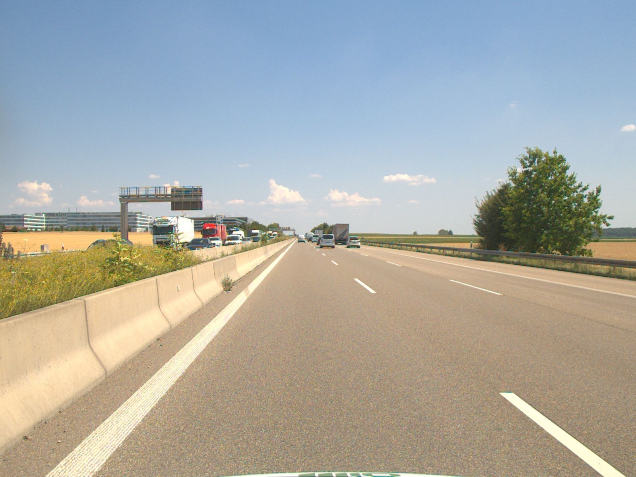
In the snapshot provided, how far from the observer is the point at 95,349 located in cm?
684

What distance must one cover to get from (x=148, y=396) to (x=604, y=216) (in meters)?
46.2

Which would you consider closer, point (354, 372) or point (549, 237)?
point (354, 372)

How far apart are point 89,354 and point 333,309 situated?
7.50 metres

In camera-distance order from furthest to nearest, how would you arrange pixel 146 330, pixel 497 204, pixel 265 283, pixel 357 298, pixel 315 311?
pixel 497 204 > pixel 265 283 > pixel 357 298 > pixel 315 311 > pixel 146 330

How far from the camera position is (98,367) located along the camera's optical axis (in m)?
6.67

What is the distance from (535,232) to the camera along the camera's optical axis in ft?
149

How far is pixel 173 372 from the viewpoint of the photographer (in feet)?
23.8

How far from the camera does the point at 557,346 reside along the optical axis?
9.45 meters

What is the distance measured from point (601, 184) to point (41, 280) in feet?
142

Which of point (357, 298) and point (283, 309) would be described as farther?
point (357, 298)

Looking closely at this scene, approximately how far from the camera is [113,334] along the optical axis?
25.1ft

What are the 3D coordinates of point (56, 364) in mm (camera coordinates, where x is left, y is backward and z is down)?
(2389, -5860, 1099)

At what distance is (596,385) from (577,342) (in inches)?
122

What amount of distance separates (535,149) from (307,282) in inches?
1194

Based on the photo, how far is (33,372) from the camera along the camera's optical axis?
5351mm

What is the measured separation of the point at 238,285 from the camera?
1978cm

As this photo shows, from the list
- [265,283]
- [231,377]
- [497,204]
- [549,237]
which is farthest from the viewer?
[497,204]

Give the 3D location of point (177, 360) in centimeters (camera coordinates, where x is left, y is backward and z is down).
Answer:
(173, -792, 143)

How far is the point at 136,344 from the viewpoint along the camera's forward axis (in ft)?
27.0

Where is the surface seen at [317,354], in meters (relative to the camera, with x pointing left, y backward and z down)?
(0.00, -8.41, 1.45)

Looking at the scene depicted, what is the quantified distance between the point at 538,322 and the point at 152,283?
699 centimetres
